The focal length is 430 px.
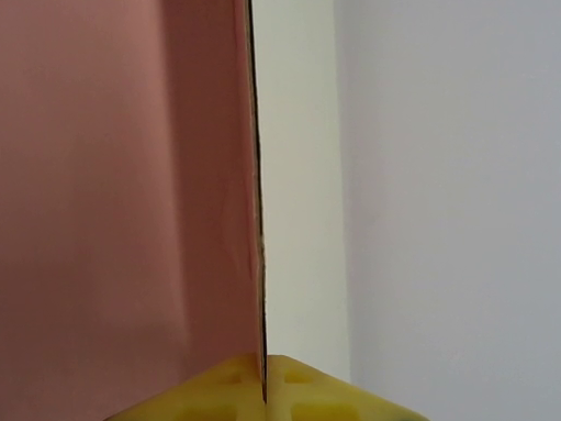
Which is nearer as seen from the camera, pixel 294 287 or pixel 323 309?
pixel 294 287

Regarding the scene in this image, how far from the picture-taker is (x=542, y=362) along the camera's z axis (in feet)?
1.591

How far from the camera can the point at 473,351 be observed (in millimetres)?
513

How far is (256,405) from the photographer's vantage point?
0.070 m

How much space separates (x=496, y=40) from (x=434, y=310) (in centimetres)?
30.2

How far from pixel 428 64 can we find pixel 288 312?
29.6 cm

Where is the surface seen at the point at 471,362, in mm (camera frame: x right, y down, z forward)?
(225, 179, 516)

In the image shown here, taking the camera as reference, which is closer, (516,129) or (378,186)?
(516,129)

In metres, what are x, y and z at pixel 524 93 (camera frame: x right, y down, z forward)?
(0.240, -0.115, 0.434)

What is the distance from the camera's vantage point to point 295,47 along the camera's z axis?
1.202ft

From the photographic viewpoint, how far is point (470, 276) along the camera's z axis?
0.497 meters

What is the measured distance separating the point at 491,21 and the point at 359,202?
0.229m

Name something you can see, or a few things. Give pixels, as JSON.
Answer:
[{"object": "box", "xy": [78, 166]}]

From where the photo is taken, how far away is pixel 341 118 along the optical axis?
501 millimetres

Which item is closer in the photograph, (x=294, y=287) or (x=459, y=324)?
(x=294, y=287)

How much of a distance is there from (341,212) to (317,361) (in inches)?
6.75

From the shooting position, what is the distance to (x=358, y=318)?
1.842ft

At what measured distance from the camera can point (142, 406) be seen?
69 mm
